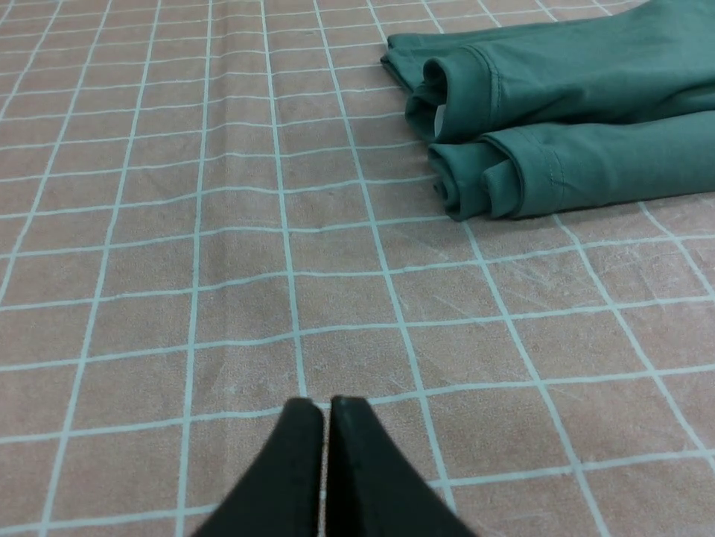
Q: From where this photo was taken, how far away is the checked desk at pixel (131, 262)? Answer in cm. No need to be exact.
A: Approximately 34 cm
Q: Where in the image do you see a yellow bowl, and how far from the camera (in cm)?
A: No yellow bowl in this image
